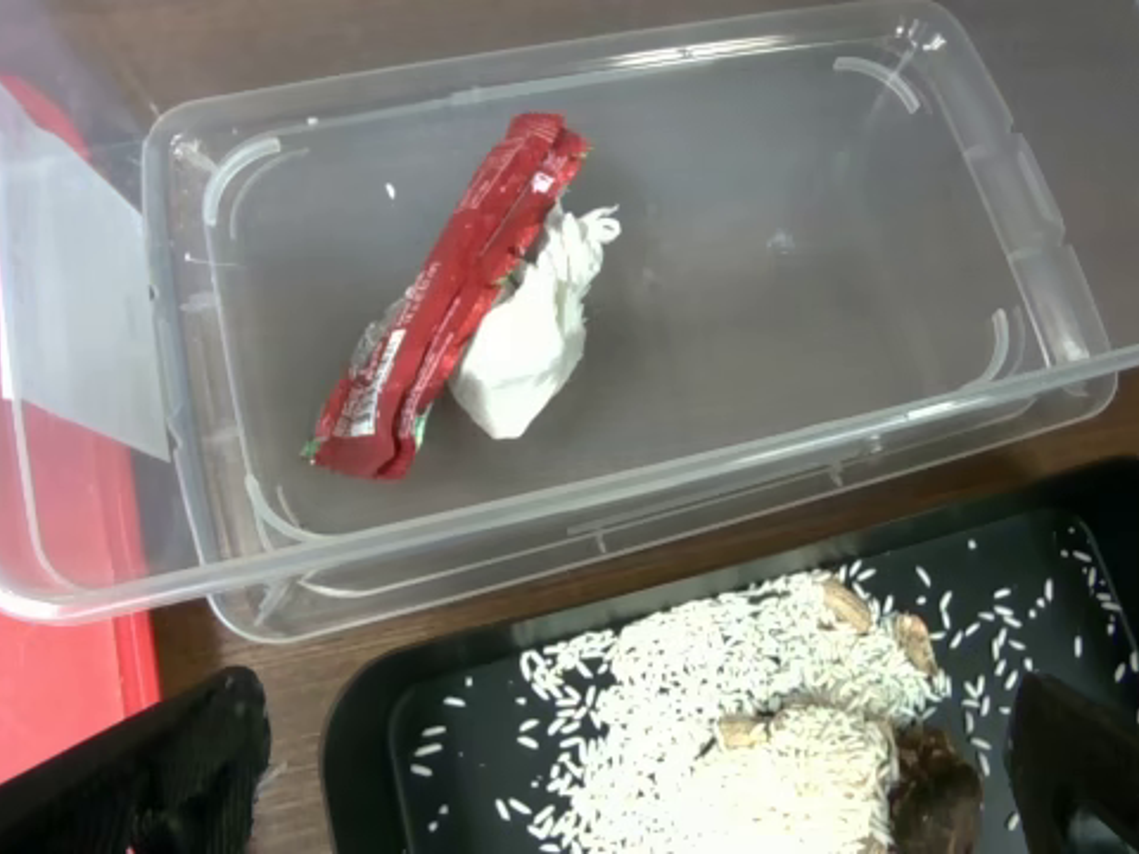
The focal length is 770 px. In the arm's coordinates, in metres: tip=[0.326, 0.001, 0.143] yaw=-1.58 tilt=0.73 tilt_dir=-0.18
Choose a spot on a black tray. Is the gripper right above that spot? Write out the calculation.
Black tray: pixel (1109, 525)
Where the gripper would land: (564, 675)
Error right in the image: about 0.184 m
Error up in the image: about 0.050 m
Image right, in the arm's axes = (cos(yaw), sin(yaw)) = (cos(-1.58), sin(-1.58)) = (-0.009, -1.000)
Image up, in the arm's axes = (-sin(yaw), cos(yaw)) = (1.000, -0.009)
Move = error right * image right + error up * image up = 0.184 * (-0.009, -1.000) + 0.050 * (1.000, -0.009) = (0.048, -0.184) m
Goal = tip + move = (0.326, 0.001) + (0.048, -0.184) = (0.374, -0.183) m
Distance to move = sqrt(0.048^2 + (-0.184)^2) = 0.190 m
Lined up (within 0.02 m)? 0.190 >= 0.02, so no
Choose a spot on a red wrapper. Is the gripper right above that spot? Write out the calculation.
Red wrapper: pixel (366, 440)
Where the gripper would land: (564, 675)
Error right in the image: about -0.059 m
Error up in the image: about 0.062 m
Image right, in the arm's axes = (cos(yaw), sin(yaw)) = (cos(-1.58), sin(-1.58)) = (-0.009, -1.000)
Image up, in the arm's axes = (-sin(yaw), cos(yaw)) = (1.000, -0.009)
Move = error right * image right + error up * image up = -0.059 * (-0.009, -1.000) + 0.062 * (1.000, -0.009) = (0.063, 0.058) m
Goal = tip + move = (0.326, 0.001) + (0.063, 0.058) = (0.389, 0.059) m
Distance to move = sqrt(0.063^2 + 0.058^2) = 0.086 m
Lined up (within 0.02 m)? 0.086 >= 0.02, so no
